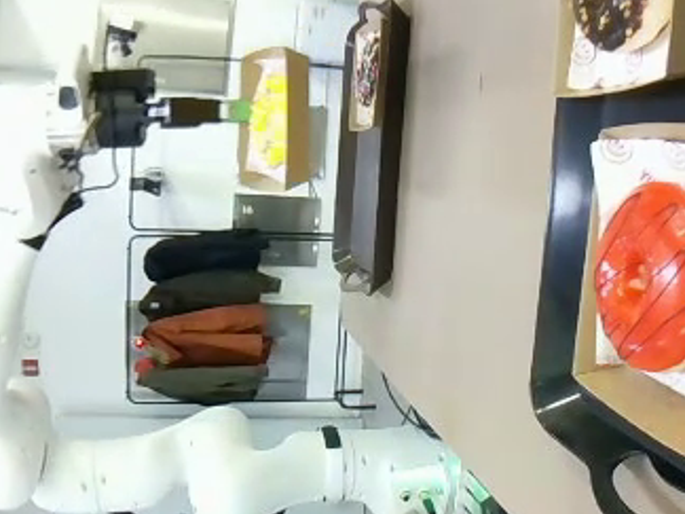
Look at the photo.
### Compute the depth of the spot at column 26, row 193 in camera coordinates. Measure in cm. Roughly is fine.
Approximately 80 centimetres.

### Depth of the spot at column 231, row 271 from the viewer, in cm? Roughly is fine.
Approximately 430 centimetres.

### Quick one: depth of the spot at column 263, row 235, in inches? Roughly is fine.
Approximately 172 inches.

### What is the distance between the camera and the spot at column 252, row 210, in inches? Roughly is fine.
Approximately 172 inches.

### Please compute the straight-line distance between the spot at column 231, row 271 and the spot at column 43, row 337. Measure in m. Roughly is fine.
Approximately 1.18 metres.

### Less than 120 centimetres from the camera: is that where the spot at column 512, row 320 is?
Yep.

